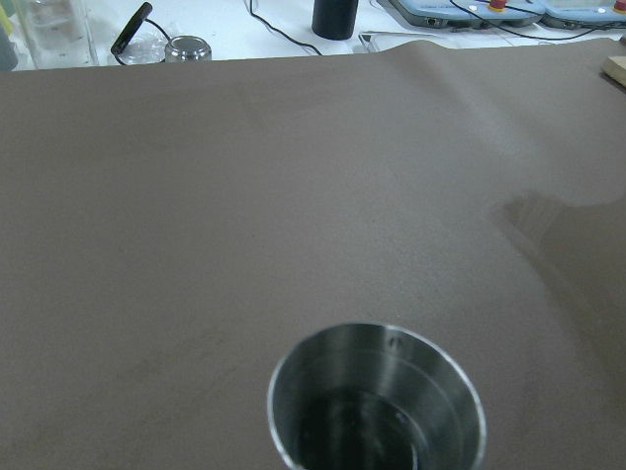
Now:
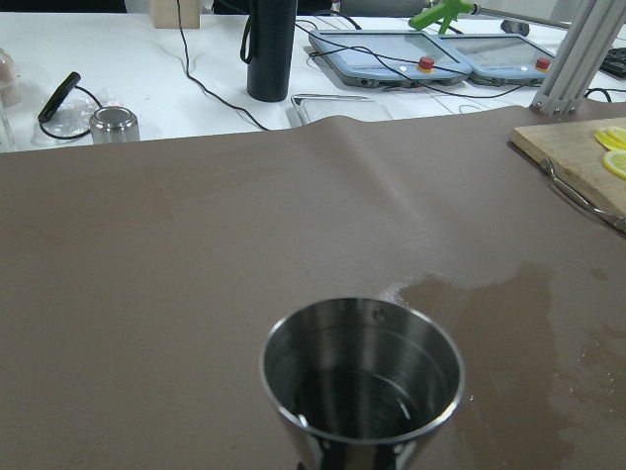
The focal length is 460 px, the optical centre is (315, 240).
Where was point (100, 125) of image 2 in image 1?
[175, 52]
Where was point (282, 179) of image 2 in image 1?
[371, 99]
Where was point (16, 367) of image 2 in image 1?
[137, 254]
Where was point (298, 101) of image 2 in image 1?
[366, 38]
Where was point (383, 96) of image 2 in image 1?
[452, 36]
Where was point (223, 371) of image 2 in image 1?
[337, 268]
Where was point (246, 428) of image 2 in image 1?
[367, 320]
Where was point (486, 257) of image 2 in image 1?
[590, 179]
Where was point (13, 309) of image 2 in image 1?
[127, 203]
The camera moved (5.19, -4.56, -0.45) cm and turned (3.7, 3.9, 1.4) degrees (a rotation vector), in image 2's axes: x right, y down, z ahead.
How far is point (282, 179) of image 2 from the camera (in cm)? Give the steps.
Same point in image 1: (371, 99)
Lens distortion: small
Corrected for the turn = (371, 99) rotated by (-3.7, -3.9, -1.4) degrees = (336, 131)
Disparity in x = 336 - 282 = 54 px
Pixels from centre = 336 - 315 = 21 px
Depth = (focal length * move right - pixels from centre * move ahead) / disparity = (460 * 5.19 - 21 * (-0.45)) / 54 = (2387.4 - (-9.45)) / 54 = 2396.85 / 54 = 44.4 cm
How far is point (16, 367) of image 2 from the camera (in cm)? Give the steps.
Same point in image 1: (137, 254)
Lens distortion: small
Corrected for the turn = (137, 254) rotated by (-3.7, -3.9, -1.4) degrees = (100, 290)
Disparity in x = 100 - 16 = 84 px
Pixels from centre = 100 - 315 = -215 px
Depth = (focal length * move right - pixels from centre * move ahead) / disparity = (460 * 5.19 - (-215) * (-0.45)) / 84 = (2387.4 - 96.75) / 84 = 2290.65 / 84 = 27.3 cm
